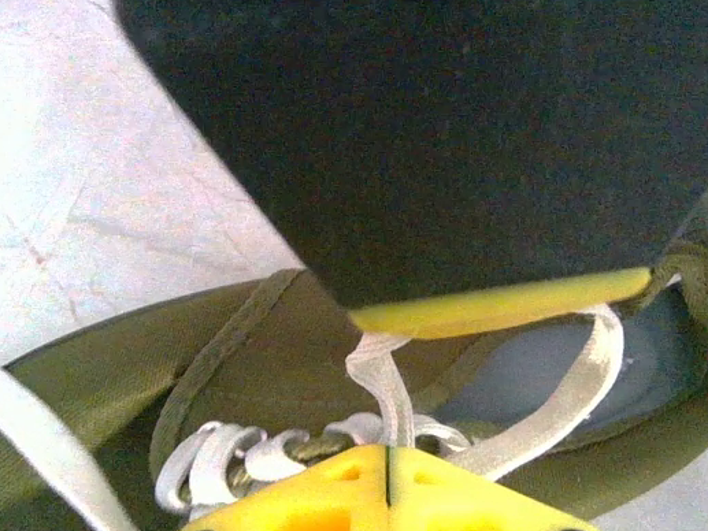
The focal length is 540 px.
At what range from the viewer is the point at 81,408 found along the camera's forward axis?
136mm

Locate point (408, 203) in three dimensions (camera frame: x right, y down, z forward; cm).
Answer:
(0.5, -0.6, 5.1)

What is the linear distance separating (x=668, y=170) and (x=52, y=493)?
0.495 ft

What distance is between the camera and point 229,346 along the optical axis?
0.143m

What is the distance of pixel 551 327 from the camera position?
0.172 metres

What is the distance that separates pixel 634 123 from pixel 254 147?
3.4 cm

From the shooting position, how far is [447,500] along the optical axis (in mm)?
71

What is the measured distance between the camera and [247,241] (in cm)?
19.9

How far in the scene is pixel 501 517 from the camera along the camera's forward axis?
68 millimetres

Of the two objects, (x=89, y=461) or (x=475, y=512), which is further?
(x=89, y=461)

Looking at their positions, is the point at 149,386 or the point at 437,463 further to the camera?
the point at 149,386

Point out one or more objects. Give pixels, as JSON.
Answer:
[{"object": "lace strand", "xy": [382, 382]}]

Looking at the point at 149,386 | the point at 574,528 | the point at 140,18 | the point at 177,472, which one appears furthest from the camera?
the point at 149,386

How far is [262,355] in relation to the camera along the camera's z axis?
0.142 meters

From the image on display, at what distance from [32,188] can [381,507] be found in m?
0.187

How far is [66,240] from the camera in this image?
19.4cm

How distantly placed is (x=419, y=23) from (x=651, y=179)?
28mm

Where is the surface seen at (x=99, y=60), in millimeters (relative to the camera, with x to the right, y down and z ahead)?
(-102, -82, 221)
